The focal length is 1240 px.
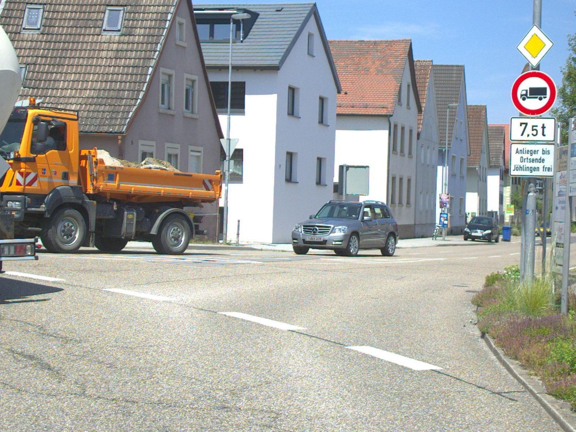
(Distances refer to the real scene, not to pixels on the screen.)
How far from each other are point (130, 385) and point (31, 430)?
1.80 m

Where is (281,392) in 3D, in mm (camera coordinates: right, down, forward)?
(-49, 1303, 9207)

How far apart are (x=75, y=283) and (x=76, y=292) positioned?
3.65ft

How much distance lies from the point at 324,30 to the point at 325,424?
4614cm

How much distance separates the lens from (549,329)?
39.2 ft

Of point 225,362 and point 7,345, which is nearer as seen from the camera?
point 225,362

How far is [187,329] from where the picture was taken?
1287 centimetres

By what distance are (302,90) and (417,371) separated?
41834mm

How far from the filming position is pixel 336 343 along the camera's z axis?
479 inches

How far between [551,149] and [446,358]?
18.6 ft

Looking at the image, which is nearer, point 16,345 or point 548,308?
point 16,345

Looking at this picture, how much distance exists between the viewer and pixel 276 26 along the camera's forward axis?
5135 cm

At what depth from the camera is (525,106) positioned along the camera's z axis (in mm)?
16294

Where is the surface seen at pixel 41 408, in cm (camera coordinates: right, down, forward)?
(-170, 131, 849)

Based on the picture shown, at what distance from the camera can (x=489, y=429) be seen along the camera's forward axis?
7.93 m

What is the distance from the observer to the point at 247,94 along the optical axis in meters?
54.7

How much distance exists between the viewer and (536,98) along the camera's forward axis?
53.3 feet

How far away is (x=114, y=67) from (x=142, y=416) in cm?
3183

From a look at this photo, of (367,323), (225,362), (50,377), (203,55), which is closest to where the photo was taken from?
(50,377)

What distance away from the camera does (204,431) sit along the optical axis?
7784 millimetres

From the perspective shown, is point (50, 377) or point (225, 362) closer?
point (50, 377)

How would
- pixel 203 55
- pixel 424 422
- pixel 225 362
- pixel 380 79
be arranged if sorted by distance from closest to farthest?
pixel 424 422 < pixel 225 362 < pixel 203 55 < pixel 380 79

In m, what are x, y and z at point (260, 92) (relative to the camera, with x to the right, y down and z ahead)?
(-1.09, -4.84, 48.79)
